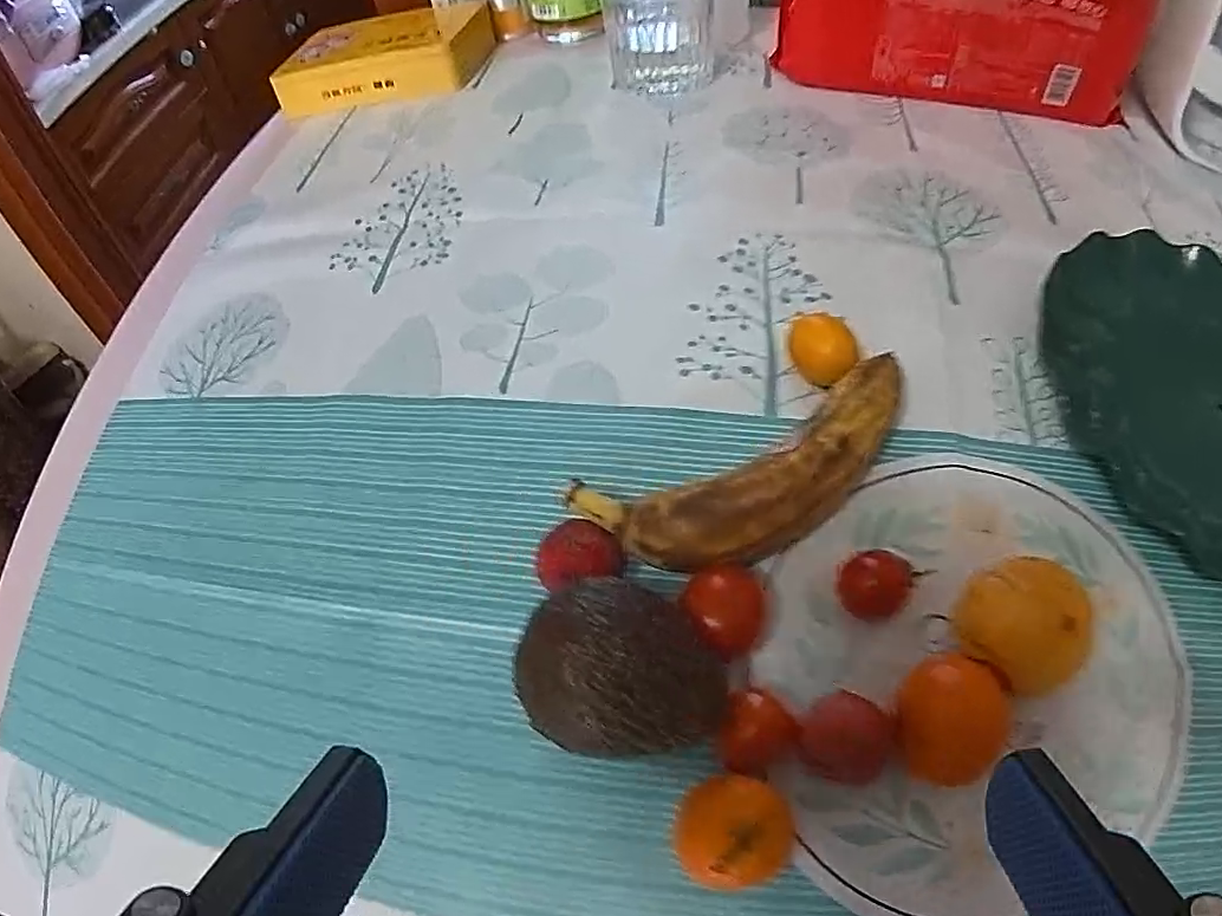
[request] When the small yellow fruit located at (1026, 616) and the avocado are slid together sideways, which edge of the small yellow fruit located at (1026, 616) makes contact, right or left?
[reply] left
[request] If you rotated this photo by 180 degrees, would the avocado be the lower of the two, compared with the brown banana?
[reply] no
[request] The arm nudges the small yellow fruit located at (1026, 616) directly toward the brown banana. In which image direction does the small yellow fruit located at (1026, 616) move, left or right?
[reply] left
